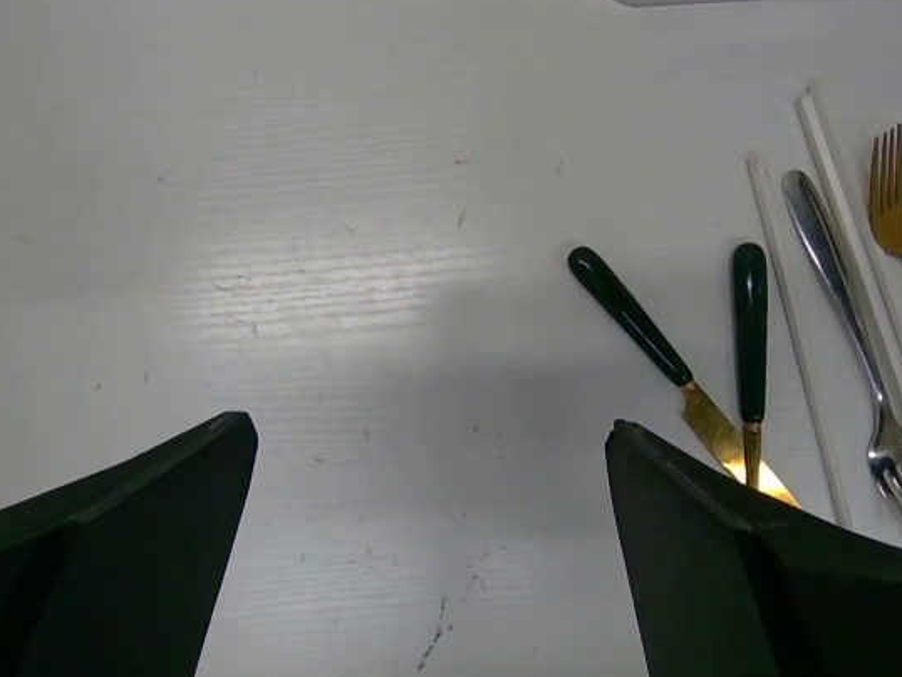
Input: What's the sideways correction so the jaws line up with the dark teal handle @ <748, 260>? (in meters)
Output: right: 0.141
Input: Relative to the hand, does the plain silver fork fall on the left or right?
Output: right
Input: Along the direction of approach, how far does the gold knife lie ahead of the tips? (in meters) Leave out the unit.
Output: 0.095
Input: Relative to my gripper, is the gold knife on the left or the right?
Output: right
